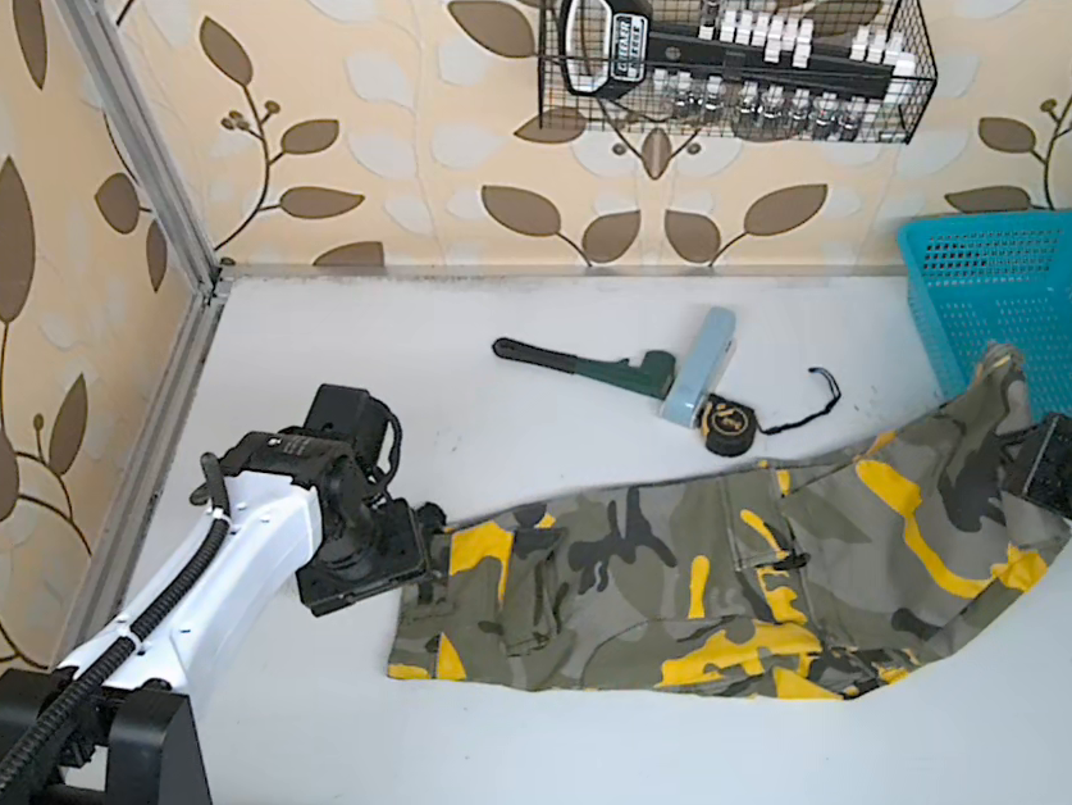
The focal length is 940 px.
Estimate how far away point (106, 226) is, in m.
1.056
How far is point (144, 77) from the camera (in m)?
1.052
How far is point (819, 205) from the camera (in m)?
1.192
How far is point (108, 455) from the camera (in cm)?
105.0
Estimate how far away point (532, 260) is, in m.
1.263
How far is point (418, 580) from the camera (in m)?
0.784
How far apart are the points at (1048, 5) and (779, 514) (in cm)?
60.2
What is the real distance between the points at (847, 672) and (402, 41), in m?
0.784
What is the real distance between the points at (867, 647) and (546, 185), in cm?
64.2
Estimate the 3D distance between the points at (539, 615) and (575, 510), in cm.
12.5
